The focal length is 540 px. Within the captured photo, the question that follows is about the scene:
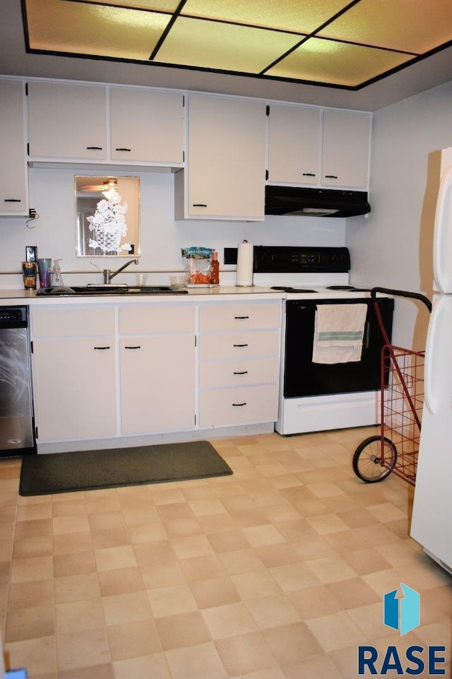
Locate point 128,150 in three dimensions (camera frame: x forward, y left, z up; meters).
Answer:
(3.49, 0.63, 1.22)

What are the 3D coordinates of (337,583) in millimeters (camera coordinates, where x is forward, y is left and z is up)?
(2100, -431, -947)

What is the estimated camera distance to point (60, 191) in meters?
3.70

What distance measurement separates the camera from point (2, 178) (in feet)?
10.9

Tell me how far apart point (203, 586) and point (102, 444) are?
1549mm

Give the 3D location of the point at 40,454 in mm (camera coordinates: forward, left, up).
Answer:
(3291, 1126, -700)

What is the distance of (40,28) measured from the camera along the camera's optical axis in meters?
2.67

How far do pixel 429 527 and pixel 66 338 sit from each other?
2.17m

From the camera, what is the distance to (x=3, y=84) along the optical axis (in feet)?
10.6

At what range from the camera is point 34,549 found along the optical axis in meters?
2.31

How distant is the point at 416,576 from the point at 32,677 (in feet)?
4.71

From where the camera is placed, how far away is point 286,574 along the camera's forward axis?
2.15 m

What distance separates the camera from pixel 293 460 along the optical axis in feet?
10.8

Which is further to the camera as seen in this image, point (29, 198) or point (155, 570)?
point (29, 198)

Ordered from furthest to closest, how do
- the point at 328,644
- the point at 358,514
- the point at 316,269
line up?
the point at 316,269 > the point at 358,514 > the point at 328,644

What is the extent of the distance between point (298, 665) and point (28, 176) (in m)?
3.20

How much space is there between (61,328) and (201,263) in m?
1.25

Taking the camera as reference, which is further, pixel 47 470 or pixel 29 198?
pixel 29 198

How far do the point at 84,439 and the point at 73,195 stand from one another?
65.4 inches

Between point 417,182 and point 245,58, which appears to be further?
point 417,182

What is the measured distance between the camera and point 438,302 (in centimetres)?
202

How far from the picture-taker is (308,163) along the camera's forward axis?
12.9 feet

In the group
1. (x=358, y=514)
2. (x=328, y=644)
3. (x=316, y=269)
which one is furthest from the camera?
(x=316, y=269)
